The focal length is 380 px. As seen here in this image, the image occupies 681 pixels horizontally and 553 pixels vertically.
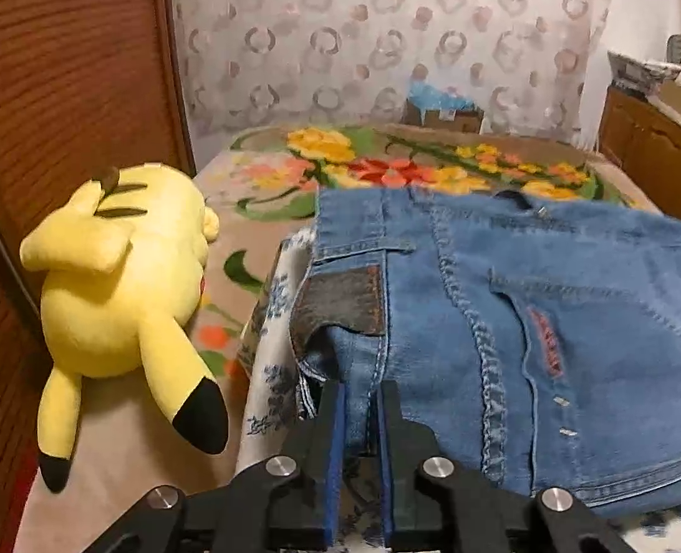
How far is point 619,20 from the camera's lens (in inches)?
52.12

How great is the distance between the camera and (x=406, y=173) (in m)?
1.02

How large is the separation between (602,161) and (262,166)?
4.126 feet

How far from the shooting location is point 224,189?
854 millimetres

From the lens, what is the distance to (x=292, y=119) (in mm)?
1847

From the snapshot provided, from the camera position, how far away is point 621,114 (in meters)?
1.54

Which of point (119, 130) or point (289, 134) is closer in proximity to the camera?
point (119, 130)

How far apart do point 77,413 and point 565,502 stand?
1.662 ft

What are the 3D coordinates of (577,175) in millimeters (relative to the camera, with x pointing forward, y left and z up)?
(1084, -781, 350)

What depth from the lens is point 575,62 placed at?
1.51m

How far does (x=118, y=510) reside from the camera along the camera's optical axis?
0.32m

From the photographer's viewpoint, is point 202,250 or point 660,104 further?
point 660,104

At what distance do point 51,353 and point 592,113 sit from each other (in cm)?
243.7

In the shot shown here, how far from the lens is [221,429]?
12.68 inches

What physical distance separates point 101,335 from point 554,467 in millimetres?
412

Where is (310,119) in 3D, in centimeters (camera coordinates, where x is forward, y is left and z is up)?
(184.8, 15.9, 79.8)

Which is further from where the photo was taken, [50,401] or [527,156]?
[527,156]

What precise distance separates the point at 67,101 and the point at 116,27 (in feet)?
0.81

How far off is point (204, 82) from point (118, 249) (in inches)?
68.31

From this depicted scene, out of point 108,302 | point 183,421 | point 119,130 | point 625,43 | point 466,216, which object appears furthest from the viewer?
point 625,43

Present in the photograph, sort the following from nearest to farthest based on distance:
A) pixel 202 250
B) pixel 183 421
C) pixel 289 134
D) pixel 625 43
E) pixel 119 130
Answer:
pixel 183 421, pixel 202 250, pixel 119 130, pixel 289 134, pixel 625 43

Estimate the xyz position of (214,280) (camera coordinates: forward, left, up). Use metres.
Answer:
(0.574, 0.195, -0.005)

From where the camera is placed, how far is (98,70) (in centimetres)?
58.1
